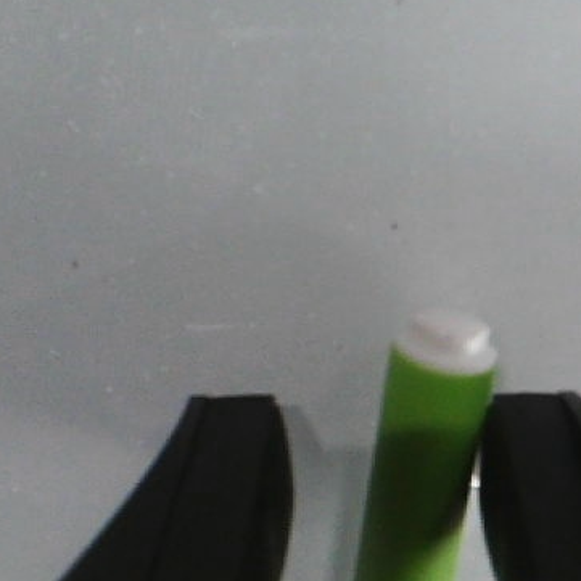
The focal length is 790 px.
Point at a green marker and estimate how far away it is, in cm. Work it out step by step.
Pixel: (445, 358)
Edges: (374, 462), (469, 481)
Size in pixels = √((469 − 374)² + (481 − 462)²) = 97 px
Real size ≈ 1.3 cm
Distance from the camera = focal length × real size ÷ size in pixels = 790 × 1.3 ÷ 97 = 10.6 cm
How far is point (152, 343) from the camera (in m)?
0.119
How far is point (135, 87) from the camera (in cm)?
11.1
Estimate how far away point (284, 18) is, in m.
0.110
